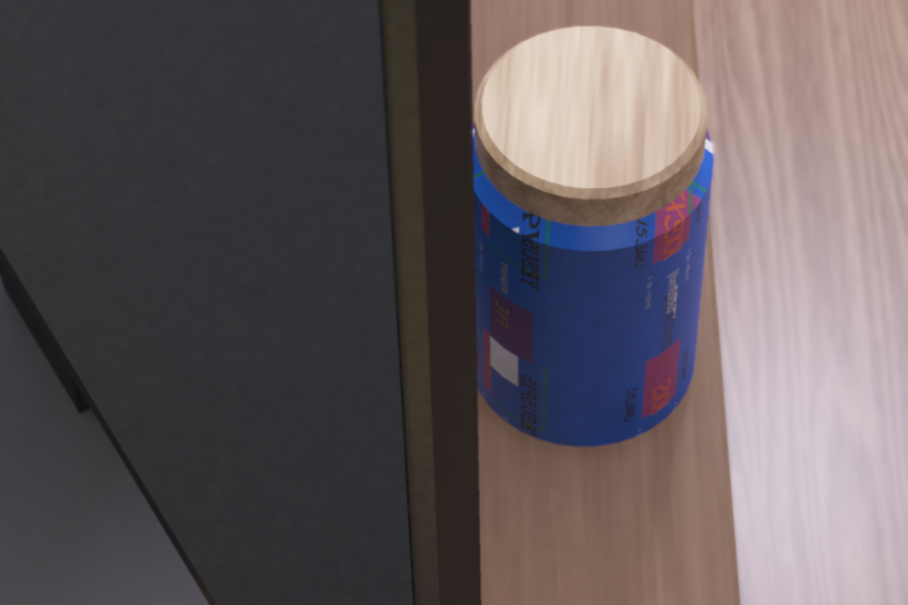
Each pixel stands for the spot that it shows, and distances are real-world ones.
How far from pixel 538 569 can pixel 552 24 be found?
0.707 feet

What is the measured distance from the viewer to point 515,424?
75.1 cm

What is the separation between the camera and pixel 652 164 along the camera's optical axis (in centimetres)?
66.8

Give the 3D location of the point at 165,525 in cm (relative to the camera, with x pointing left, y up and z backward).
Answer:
(7.2, -5.6, -63.9)

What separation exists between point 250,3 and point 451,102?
57mm

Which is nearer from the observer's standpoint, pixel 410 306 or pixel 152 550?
pixel 410 306

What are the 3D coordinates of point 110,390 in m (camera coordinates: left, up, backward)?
(0.084, -0.022, -0.627)

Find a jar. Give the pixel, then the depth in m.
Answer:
(589, 233), 0.676 m

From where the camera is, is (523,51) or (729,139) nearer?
(523,51)

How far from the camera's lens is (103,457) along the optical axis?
0.742m

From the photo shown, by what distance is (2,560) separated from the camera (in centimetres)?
72.1

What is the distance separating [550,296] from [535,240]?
22mm

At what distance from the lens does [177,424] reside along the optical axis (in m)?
0.567

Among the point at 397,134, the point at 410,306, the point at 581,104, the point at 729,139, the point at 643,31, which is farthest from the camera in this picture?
the point at 729,139

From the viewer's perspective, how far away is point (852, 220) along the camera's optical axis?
1.651 metres

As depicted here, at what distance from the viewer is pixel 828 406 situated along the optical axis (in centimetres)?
156.1

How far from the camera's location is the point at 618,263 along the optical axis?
68.1 centimetres

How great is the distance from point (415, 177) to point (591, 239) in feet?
1.098
